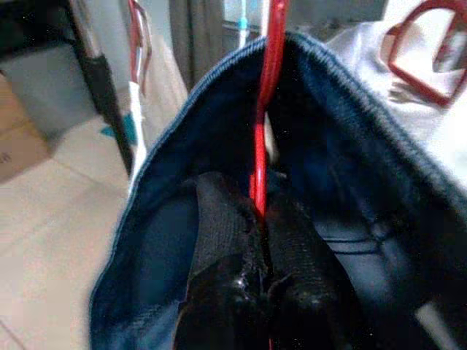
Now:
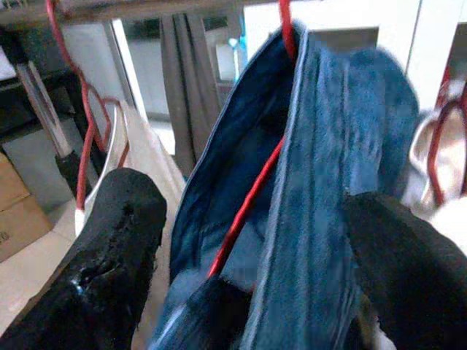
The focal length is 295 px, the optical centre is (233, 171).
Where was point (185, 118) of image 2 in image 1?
[191, 55]
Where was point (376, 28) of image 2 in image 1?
out of view
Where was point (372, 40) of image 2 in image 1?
out of view
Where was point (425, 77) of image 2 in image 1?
[436, 26]
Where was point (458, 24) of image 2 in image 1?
out of view
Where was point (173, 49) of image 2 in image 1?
out of view
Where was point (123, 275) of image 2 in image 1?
on the gripper
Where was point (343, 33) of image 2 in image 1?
out of view
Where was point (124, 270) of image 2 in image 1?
on the gripper
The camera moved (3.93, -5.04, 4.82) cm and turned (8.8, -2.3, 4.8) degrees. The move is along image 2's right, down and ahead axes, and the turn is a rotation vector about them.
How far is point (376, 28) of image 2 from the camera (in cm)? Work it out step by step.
Same point in image 1: out of view, so can't triangulate
Depth ~ 54.2 cm
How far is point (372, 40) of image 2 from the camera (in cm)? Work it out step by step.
Same point in image 1: out of view, so can't triangulate
Depth ~ 55.9 cm
